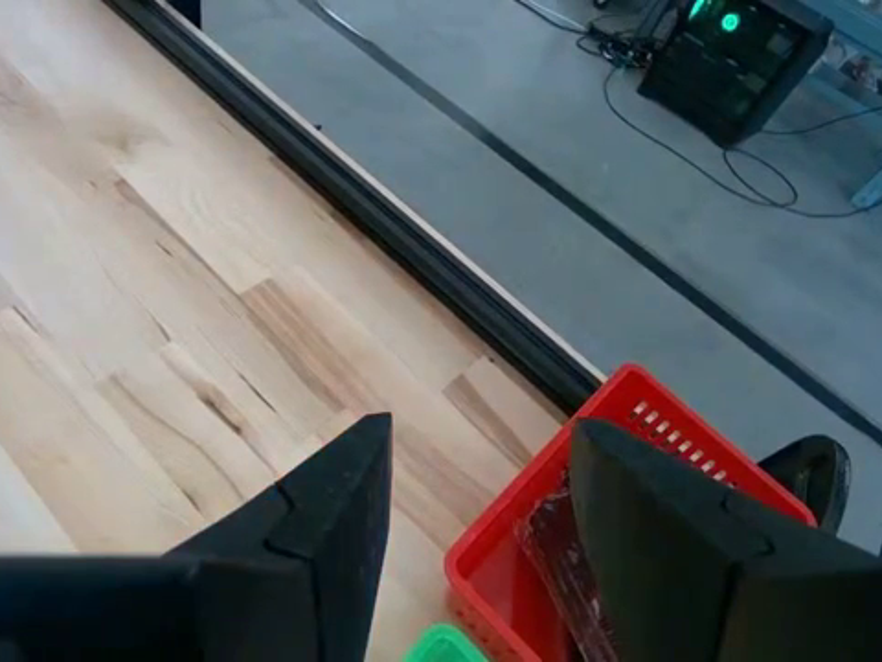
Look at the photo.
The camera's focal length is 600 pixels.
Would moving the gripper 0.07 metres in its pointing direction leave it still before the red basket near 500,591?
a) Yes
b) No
a
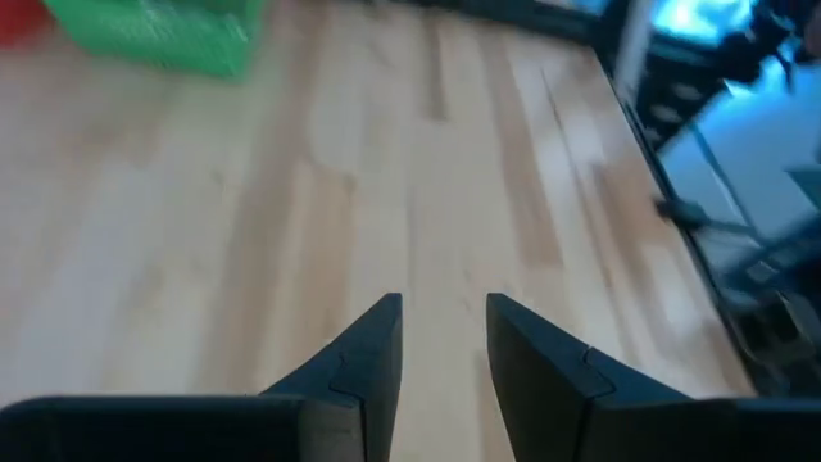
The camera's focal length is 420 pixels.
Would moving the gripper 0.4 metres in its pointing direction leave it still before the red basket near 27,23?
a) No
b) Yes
a
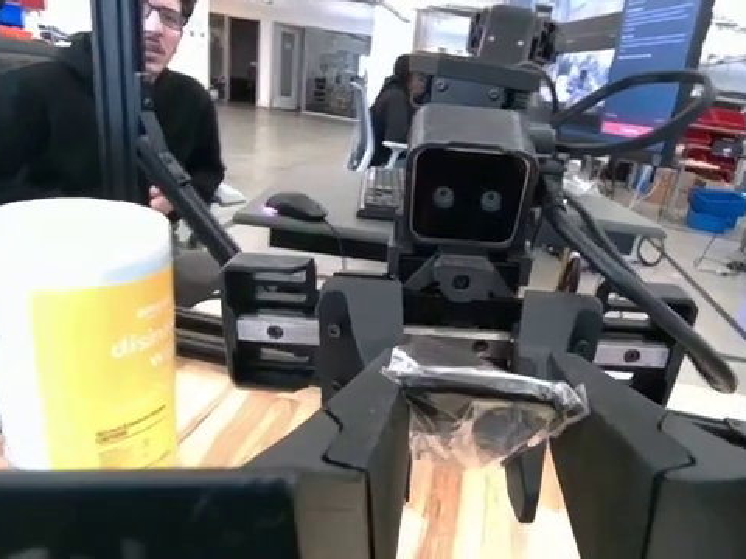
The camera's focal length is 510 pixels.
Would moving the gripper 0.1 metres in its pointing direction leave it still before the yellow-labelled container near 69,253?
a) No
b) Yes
b
